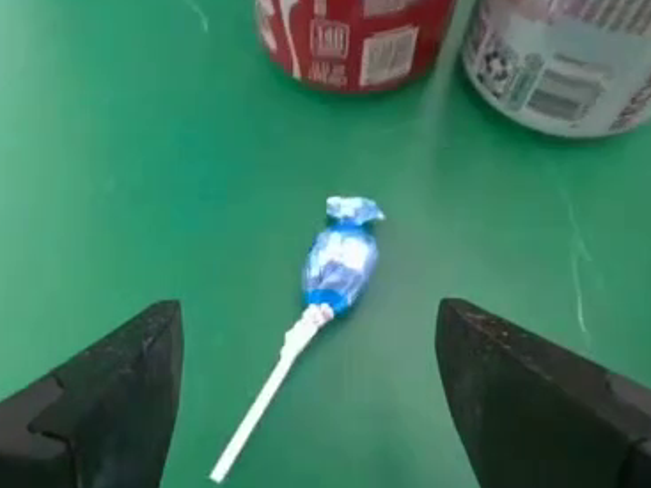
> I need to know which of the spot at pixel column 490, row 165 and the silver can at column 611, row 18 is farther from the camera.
spot at pixel column 490, row 165
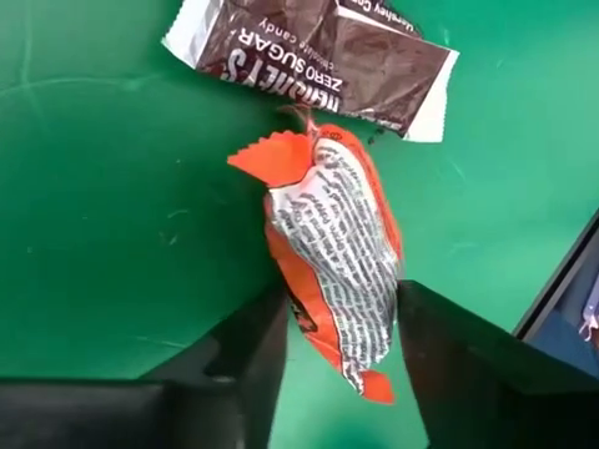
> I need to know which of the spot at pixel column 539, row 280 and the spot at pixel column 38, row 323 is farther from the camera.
spot at pixel column 539, row 280
